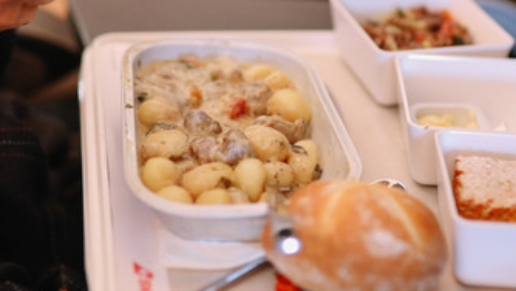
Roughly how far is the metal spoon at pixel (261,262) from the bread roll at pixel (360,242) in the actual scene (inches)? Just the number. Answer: 2.2
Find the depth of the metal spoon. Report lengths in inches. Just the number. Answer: 20.0
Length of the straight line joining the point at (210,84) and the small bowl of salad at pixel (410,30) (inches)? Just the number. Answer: 5.9
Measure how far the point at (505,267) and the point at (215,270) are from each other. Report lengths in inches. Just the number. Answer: 5.4
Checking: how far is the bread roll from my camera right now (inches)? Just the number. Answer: 18.8
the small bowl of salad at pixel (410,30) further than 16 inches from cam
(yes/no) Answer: Yes.
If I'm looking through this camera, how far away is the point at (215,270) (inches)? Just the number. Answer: 20.0
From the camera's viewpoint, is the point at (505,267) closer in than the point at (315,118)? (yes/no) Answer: Yes.
